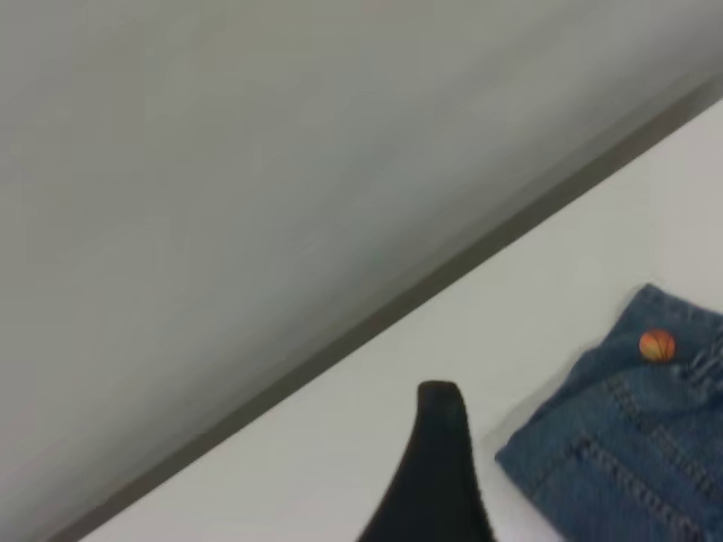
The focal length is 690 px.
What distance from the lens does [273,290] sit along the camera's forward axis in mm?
659

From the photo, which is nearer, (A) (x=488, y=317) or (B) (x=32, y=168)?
(B) (x=32, y=168)

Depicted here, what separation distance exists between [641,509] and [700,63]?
0.56 m

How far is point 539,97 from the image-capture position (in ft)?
2.29

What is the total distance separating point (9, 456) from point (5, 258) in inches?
9.41

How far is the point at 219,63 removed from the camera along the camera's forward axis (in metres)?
0.45

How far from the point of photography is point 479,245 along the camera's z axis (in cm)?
80.8

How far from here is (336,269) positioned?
697 millimetres

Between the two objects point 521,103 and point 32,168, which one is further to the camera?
point 521,103

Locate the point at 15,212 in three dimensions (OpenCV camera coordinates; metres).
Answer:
(-0.223, -0.042, 0.440)

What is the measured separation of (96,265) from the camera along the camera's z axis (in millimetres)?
510

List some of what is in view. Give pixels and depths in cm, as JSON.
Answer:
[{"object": "small orange button", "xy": [656, 344], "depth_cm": 57.6}, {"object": "pants", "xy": [633, 452], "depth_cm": 52.7}]

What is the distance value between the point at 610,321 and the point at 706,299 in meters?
0.09

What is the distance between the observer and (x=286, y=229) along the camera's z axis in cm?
60.8

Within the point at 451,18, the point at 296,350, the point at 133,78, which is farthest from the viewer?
the point at 296,350

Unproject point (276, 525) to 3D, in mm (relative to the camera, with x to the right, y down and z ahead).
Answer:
(-82, 218, 615)

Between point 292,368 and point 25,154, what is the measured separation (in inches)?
14.86

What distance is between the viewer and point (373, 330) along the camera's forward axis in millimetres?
766
